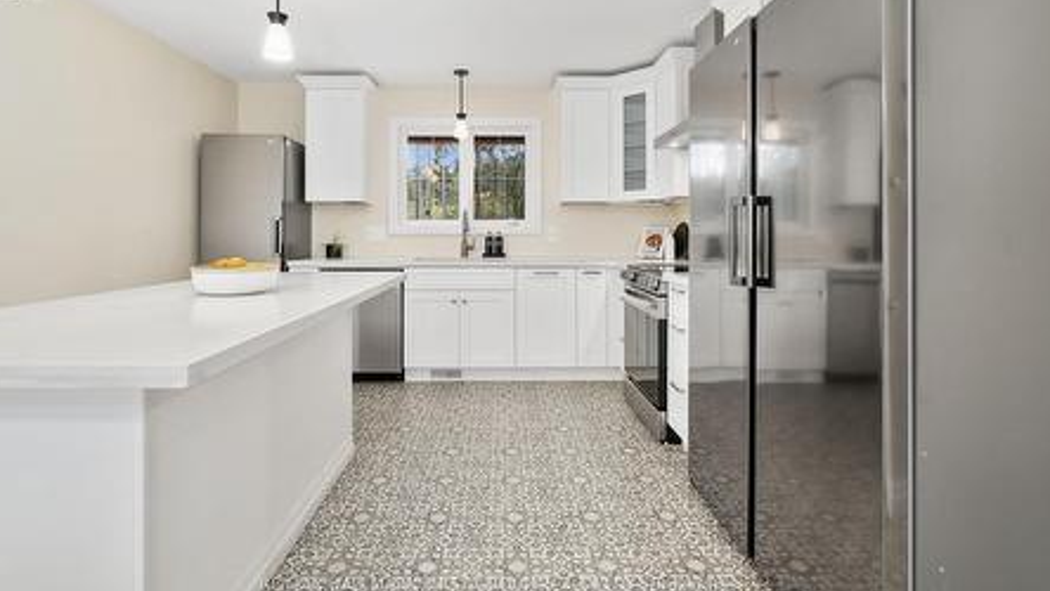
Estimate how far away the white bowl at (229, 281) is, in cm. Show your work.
Endpoints: (190, 282), (279, 275)
Physical span: about 31.0 cm
Span in pixels = sqrt((279 - 190)^2 + (282 - 275)^2) = 89 px
Focal length: about 540 px
Distance from the camera = focal length * physical span / span in pixels = 540 * 31.0 / 89 = 188.1 cm
